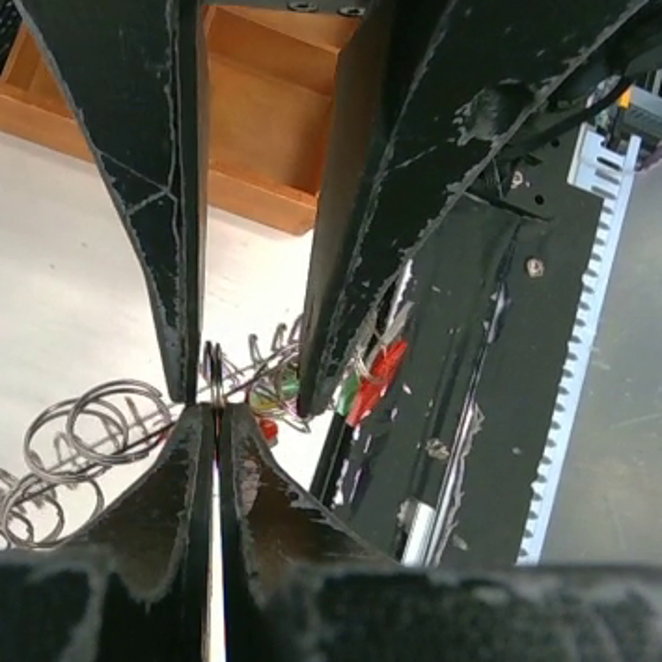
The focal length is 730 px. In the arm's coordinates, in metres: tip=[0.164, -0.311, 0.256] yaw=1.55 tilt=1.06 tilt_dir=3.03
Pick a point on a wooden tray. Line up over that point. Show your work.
Wooden tray: at (273, 58)
Going straight down, the gripper lands at: (216, 411)
Error right in the image ≈ 0.066 m
Error up in the image ≈ 0.204 m
Image right, in the arm's axes = (cos(yaw), sin(yaw)) = (cos(1.55), sin(1.55)) = (0.021, 1.000)
Image up, in the arm's axes = (-sin(yaw), cos(yaw)) = (-1.000, 0.021)
Move = error right × image right + error up × image up = 0.066 × (0.021, 1.000) + 0.204 × (-1.000, 0.021) = (-0.203, 0.070) m
New position = tip + move = (0.164, -0.311) + (-0.203, 0.070) = (-0.039, -0.241) m
Length of the move = √((-0.203)² + 0.070²) = 0.215 m
Lined up before the move (within 0.02 m)? 0.215 ≥ 0.02, so no
